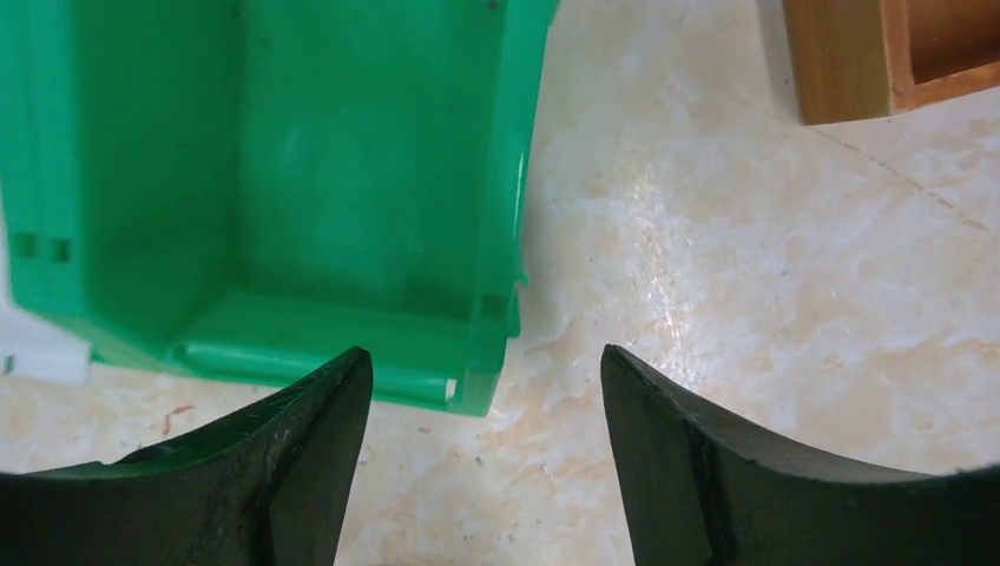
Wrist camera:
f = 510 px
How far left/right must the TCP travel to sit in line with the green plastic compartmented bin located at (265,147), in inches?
3.4 inches to the left or so.
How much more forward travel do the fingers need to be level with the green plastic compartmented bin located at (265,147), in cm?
Roughly 8.8 centimeters.
